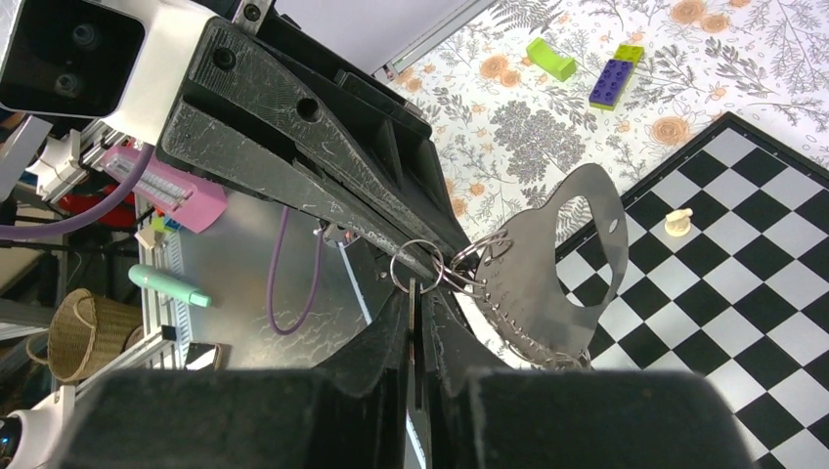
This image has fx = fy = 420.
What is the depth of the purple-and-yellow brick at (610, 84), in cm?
54.4
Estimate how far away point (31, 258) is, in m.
2.36
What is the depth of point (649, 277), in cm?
44.9
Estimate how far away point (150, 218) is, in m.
0.94
